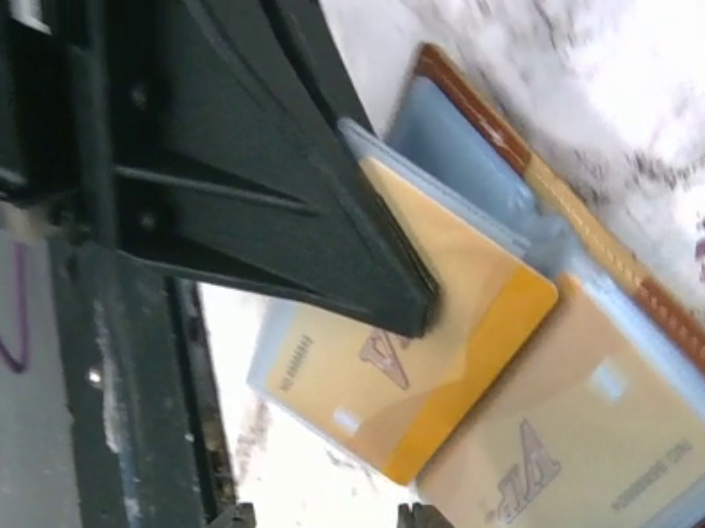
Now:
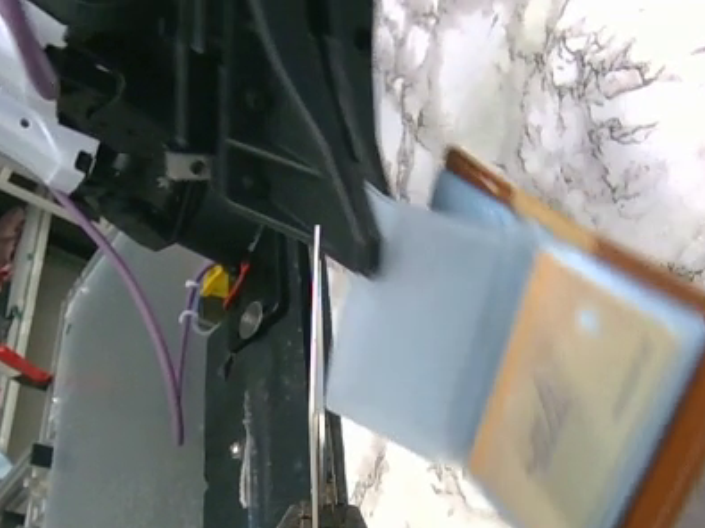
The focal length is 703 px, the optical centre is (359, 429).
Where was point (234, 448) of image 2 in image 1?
[93, 375]
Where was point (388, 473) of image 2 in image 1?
[271, 428]
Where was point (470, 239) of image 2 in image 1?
moved
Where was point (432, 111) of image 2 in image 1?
out of view
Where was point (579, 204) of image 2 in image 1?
[501, 47]
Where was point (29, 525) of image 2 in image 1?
out of view
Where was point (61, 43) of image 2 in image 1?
out of view
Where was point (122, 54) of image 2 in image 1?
out of view
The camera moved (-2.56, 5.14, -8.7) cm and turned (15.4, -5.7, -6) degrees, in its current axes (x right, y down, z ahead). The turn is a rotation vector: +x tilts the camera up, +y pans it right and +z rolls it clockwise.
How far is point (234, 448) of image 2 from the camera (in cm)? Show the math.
Match in image 1: (93, 375)
Lens distortion: small
Without the rotation = (93, 375) rotated by (-15.4, 5.7, 6) degrees = (165, 541)
Shift in y = 541 - 448 = 93 px
Pixels from centre = 541 - 429 = 112 px
Depth = (focal length * move down - pixels from centre * move ahead) / shift = (703 * 5.14 - 112 * (-8.7)) / 93 = (3613.42 - (-974.4)) / 93 = 4587.82 / 93 = 49.3 cm
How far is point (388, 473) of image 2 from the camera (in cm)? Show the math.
Match in image 1: (271, 428)
Lens distortion: small
Without the rotation = (271, 428) rotated by (-15.4, 5.7, 6) degrees = (330, 615)
Shift in y = 615 - 473 = 142 px
Pixels from centre = 615 - 429 = 186 px
Depth = (focal length * move down - pixels from centre * move ahead) / shift = (703 * 5.14 - 186 * (-8.7)) / 142 = (3613.42 - (-1618.2)) / 142 = 5231.62 / 142 = 36.8 cm
